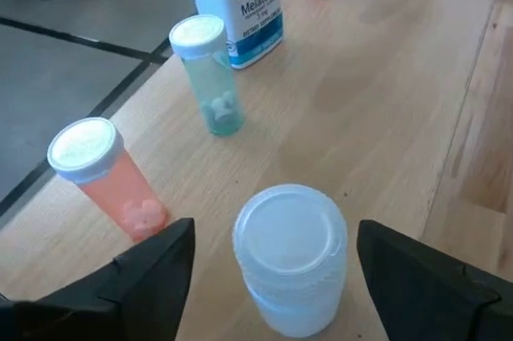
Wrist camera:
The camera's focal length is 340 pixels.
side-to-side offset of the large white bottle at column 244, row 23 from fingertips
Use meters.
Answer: left 0.016 m
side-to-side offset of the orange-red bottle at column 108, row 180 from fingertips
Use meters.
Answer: left 0.065 m
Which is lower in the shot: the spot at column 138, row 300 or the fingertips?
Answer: the spot at column 138, row 300
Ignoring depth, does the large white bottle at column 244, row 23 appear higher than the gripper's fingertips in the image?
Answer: yes
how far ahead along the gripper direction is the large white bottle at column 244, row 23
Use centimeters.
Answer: roughly 13.2 cm
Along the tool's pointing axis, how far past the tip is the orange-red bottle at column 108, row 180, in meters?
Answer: roughly 0.024 m
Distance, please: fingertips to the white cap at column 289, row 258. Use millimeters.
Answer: roughly 21 mm
